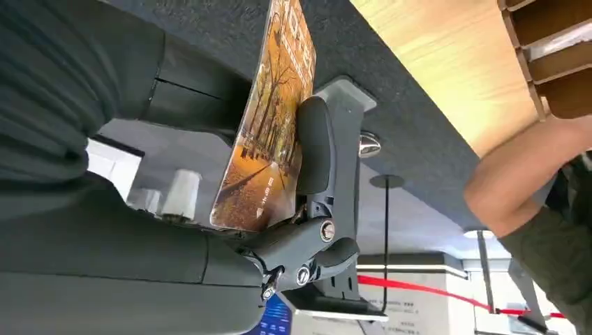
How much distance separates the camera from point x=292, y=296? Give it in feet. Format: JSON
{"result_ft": 3.5}
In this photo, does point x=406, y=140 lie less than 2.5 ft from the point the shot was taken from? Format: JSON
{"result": false}
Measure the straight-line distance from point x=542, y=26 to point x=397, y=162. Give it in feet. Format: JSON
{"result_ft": 6.8}
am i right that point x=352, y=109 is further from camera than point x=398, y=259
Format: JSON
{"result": false}
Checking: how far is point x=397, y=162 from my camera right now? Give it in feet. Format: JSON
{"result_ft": 7.1}
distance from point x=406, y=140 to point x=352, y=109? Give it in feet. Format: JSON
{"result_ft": 1.8}
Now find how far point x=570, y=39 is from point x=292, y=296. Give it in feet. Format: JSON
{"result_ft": 3.5}
